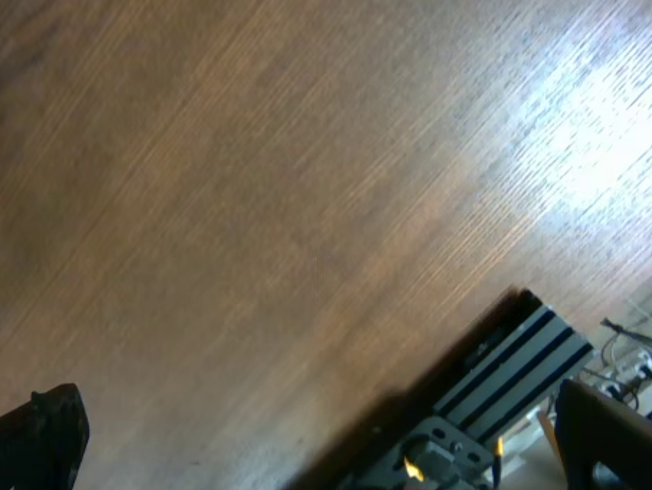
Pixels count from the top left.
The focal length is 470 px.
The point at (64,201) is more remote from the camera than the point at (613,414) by 7.7 inches.
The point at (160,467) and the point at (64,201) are 8.4 inches apart.
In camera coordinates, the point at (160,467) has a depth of 13.9 inches.
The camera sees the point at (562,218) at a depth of 12.0 inches.
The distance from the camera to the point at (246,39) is 9.9 inches.
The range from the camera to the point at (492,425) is 13.2 inches.
